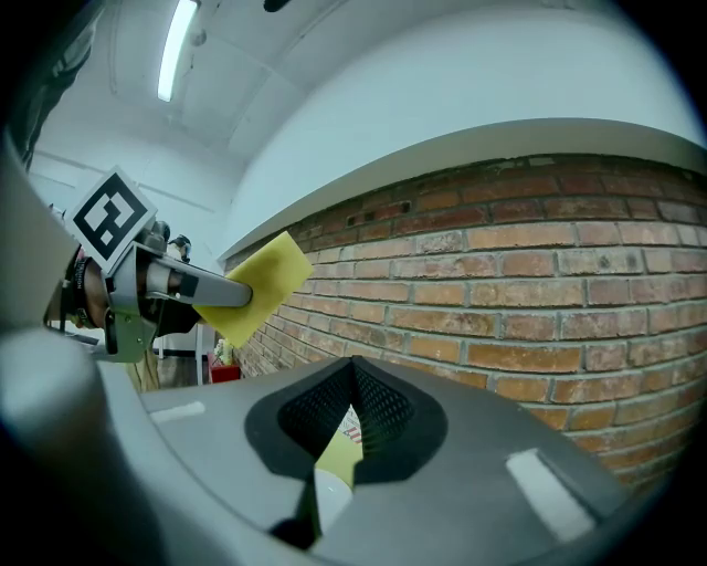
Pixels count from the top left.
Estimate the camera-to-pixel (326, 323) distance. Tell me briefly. I'd say 524 mm.
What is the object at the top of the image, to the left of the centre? It is a long, lit ceiling light.
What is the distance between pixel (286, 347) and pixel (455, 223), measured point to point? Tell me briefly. Roughly 726 mm in a straight line.
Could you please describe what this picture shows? A wide-angle view from a gripper shows its dark jaws in the foreground, a device with a black-and-white square marker and a flat yellow item on the left, and a brick wall beneath a white upper wall on the right.
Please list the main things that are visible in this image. Brick wall, gripper, square marker, yellow sheet, ceiling light
